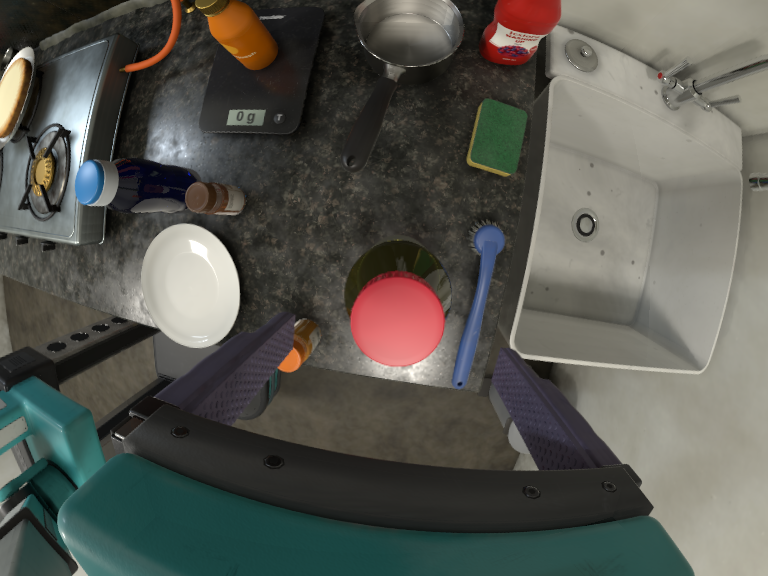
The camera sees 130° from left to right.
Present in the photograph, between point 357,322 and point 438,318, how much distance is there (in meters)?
0.051

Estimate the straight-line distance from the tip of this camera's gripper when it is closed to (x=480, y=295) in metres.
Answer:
0.259

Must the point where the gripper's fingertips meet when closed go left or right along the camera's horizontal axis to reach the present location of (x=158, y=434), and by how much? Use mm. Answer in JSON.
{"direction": "left", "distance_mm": 59}

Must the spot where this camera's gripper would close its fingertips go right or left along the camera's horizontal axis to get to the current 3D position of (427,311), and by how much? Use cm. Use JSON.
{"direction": "right", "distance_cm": 1.9}

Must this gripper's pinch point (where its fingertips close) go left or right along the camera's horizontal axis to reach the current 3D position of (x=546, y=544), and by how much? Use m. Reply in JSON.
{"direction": "right", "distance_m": 0.024}

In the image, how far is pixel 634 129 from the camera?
508 millimetres

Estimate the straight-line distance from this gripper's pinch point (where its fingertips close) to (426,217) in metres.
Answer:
0.286

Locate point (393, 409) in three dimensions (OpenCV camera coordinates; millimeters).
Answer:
(44, 561, 1494)

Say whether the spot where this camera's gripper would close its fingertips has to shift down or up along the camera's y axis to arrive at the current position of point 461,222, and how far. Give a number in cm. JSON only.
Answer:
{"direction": "up", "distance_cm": 12.8}

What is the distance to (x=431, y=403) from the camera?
58.29 inches

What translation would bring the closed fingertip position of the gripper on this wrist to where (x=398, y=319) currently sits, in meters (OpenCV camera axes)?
(0.002, -0.018, 0.005)

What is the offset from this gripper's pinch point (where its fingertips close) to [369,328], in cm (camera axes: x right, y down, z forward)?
(-1.7, -1.2, 0.7)

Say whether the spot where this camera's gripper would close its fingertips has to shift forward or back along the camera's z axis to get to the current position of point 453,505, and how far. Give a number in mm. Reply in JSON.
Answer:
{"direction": "back", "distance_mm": 146}

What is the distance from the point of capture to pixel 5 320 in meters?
1.568

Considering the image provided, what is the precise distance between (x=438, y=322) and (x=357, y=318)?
2.00 inches

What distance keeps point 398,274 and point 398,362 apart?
0.057m

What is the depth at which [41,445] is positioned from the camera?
1.302 feet

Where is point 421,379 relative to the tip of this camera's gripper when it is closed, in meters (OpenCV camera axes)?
(0.049, 0.100, 0.292)

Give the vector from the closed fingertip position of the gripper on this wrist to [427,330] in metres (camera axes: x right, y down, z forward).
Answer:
(0.020, -0.011, 0.006)

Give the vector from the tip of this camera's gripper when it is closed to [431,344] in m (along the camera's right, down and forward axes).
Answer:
(0.023, -0.002, 0.008)
